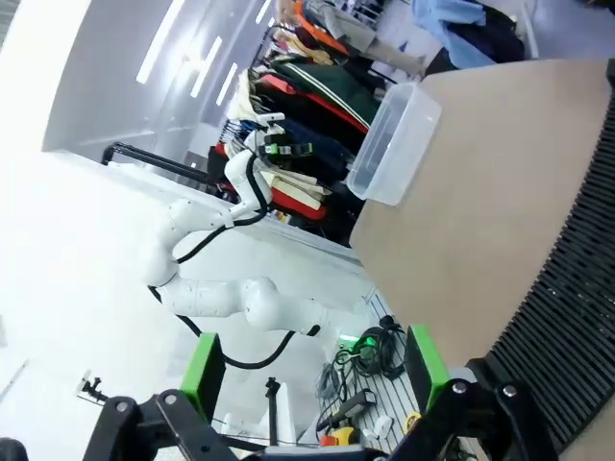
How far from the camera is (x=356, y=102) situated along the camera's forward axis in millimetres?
1834

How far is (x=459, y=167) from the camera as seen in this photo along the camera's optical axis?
0.656 m

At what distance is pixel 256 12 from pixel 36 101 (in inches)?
221.46

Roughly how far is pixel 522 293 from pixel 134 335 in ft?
8.032

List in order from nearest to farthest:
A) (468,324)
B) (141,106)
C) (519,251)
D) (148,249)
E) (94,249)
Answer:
(519,251), (468,324), (148,249), (94,249), (141,106)

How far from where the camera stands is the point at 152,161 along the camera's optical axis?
2145mm

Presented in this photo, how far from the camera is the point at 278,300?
0.974 meters

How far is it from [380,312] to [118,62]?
268.1cm

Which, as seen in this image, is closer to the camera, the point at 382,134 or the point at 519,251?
the point at 519,251

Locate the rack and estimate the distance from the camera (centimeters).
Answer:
(577,289), 30.6 centimeters

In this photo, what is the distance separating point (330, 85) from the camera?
1784mm

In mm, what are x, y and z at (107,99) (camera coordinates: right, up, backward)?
(-1649, 1147, -2346)

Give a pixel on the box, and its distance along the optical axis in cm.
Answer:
[394, 144], 78.4 cm

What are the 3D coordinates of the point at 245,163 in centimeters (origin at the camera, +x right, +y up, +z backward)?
(-17.5, 21.1, -94.1)

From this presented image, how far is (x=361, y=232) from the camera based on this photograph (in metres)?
1.044

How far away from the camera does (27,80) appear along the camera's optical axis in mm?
1510

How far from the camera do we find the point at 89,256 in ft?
6.487

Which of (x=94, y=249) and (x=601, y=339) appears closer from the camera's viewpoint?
(x=601, y=339)

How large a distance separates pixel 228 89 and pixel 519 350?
6.885m
